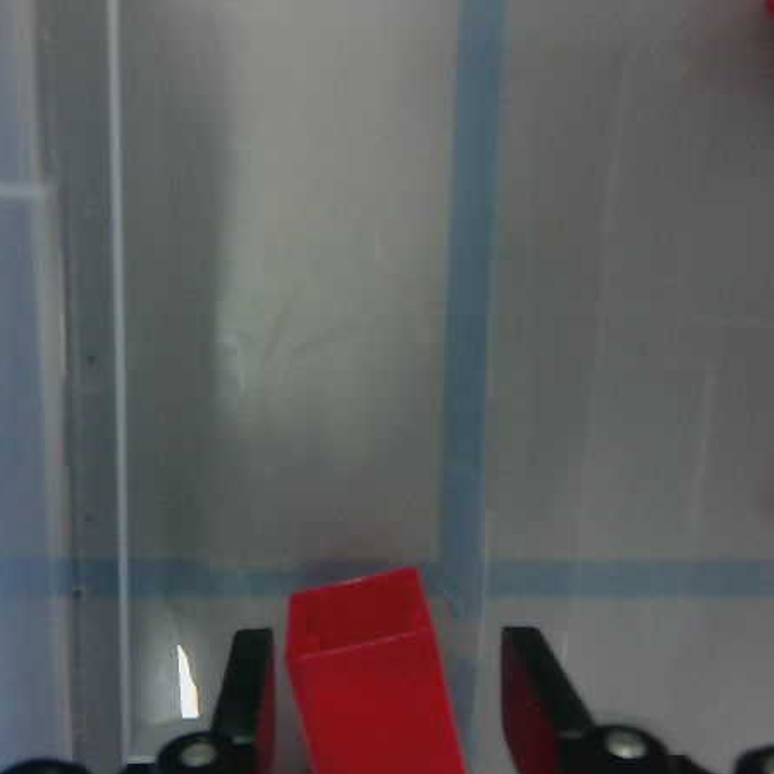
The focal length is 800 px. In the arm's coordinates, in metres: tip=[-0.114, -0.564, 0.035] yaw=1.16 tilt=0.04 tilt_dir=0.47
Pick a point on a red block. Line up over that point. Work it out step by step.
Red block: at (372, 683)
Going straight down, the gripper lands at: (385, 666)
Gap right in the picture ≈ -0.003 m
Gap up in the picture ≈ -0.003 m
Picture right, in the arm's axes = (cos(yaw), sin(yaw)) = (cos(1.16), sin(1.16)) = (0.399, 0.917)
Picture up, in the arm's axes = (-sin(yaw), cos(yaw)) = (-0.917, 0.399)
Move = gap right × picture right + gap up × picture up = -0.003 × (0.399, 0.917) + (-0.003) × (-0.917, 0.399) = (0.002, -0.004) m
Target = tip + move = (-0.114, -0.564) + (0.002, -0.004) = (-0.112, -0.568) m
Distance to move = √(0.002² + (-0.004)²) = 0.004 m
Lined up before the move (within 0.02 m)? 0.004 < 0.02, so yes
